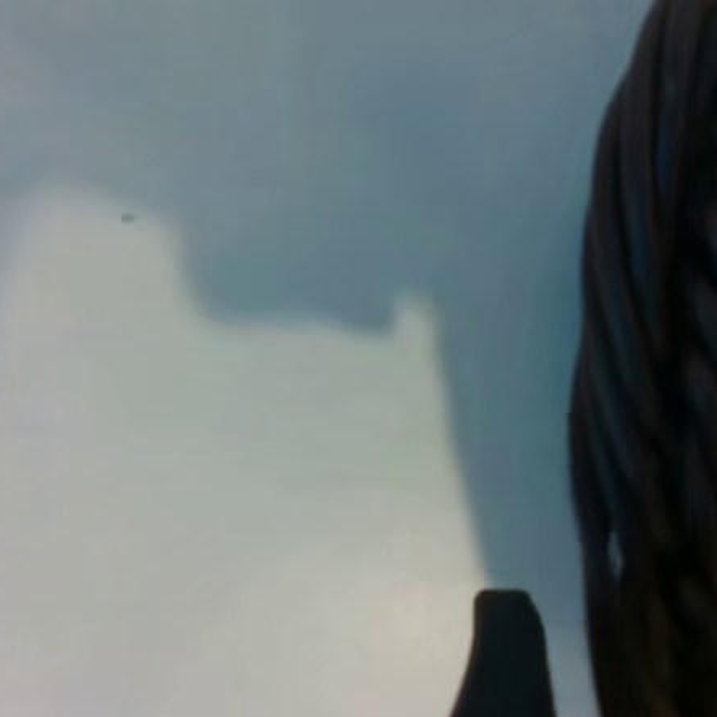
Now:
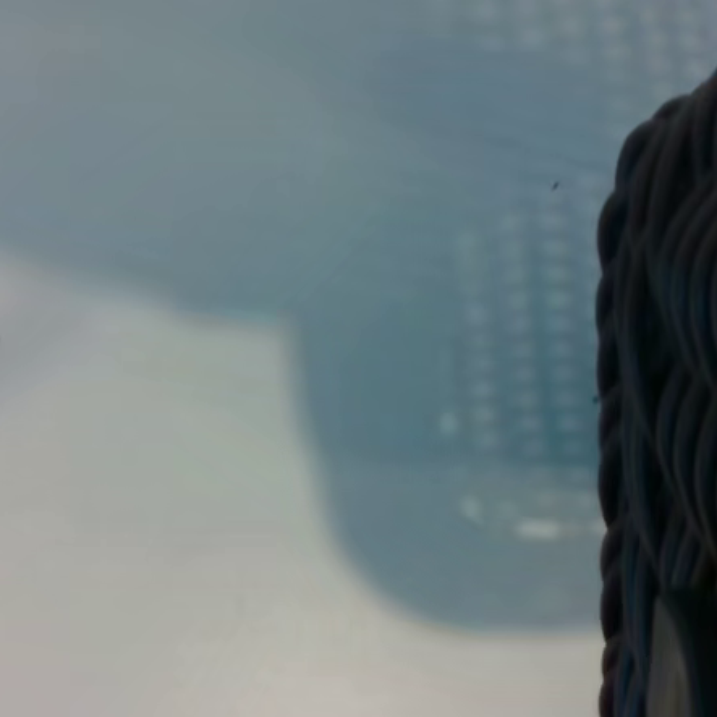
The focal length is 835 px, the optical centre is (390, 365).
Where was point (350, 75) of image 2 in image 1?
out of view
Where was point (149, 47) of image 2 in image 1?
out of view
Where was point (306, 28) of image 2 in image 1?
out of view
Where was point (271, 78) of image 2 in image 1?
out of view
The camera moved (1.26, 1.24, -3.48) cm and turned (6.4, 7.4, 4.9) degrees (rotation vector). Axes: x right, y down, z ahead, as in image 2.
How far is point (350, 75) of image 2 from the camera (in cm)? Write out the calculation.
Match in image 1: out of view, so can't triangulate
Depth: about 17.7 cm
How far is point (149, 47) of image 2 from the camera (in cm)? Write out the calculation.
Match in image 1: out of view, so can't triangulate
Depth: about 16.9 cm
